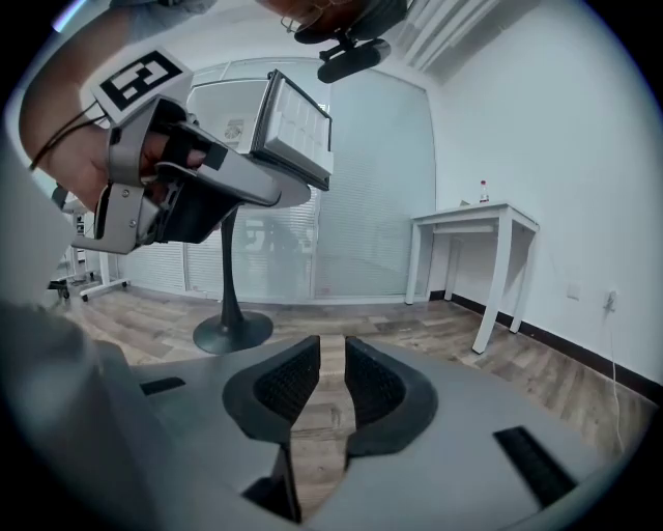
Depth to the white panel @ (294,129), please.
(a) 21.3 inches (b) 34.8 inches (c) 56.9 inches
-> a
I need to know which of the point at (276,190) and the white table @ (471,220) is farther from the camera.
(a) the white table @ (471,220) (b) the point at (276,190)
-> a
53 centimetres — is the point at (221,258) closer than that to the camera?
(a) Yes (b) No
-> b
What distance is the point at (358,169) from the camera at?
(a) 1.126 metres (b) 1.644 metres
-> a
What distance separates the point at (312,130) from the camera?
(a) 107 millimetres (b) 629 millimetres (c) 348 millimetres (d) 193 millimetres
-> b
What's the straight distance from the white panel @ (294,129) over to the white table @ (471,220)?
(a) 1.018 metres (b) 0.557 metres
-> a
